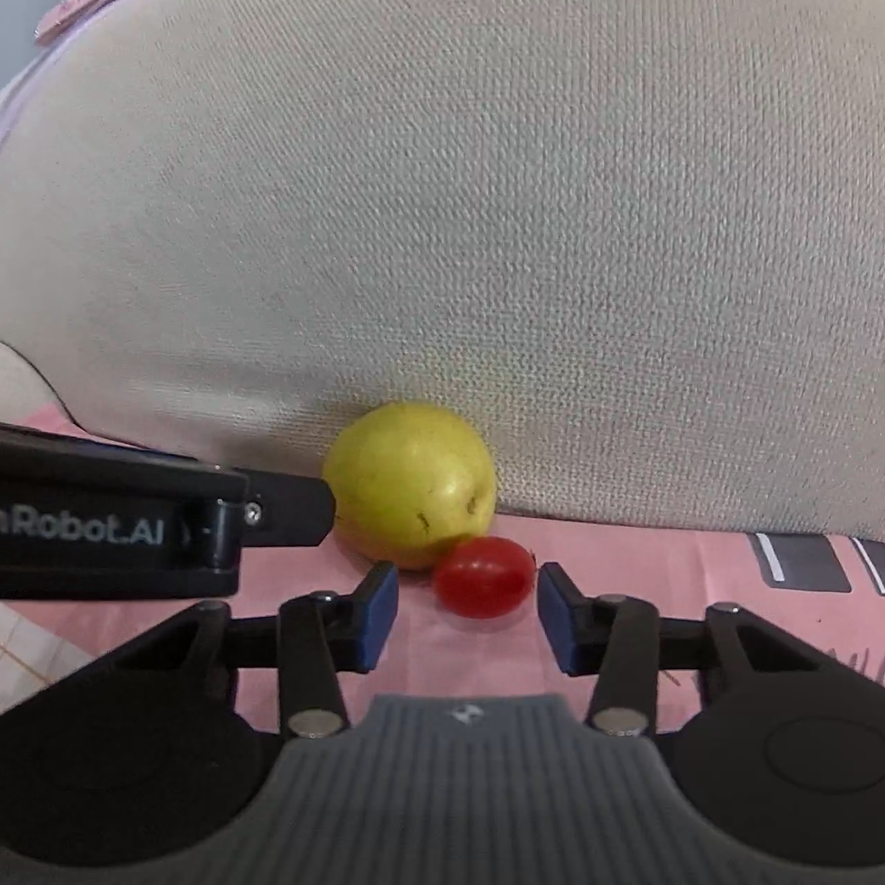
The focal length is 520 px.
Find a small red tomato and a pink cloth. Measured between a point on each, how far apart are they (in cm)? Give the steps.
Small red tomato: pixel (483, 575), depth: about 16.7 cm
Pink cloth: pixel (824, 607), depth: about 16.0 cm
Gap in the image plane: about 13.4 cm
Depth gap = 16.7 - 16.0 = 0.7 cm
Straight-line distance = sqrt(gap in the image plane^2 + depth gap^2) = sqrt(13.4^2 + 0.7^2) = 13.4 cm
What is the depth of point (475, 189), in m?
0.168
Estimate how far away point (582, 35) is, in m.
0.138
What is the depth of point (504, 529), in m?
0.212
